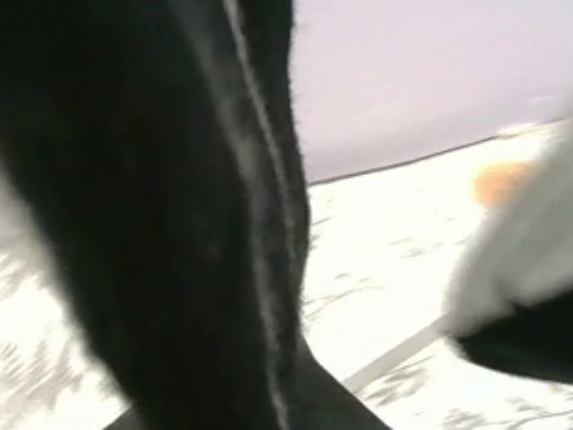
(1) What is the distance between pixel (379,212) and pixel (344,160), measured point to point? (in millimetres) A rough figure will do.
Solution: 44 mm.
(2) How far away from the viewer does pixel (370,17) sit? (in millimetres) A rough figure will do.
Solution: 391 mm.
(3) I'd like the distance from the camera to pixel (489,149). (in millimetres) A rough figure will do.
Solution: 446 mm.
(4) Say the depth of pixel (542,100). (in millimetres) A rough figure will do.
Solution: 440 mm.
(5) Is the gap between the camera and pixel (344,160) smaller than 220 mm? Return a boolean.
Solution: False
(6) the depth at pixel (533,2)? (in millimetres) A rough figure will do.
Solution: 387 mm.
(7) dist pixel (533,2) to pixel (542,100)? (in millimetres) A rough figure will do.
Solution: 72 mm.
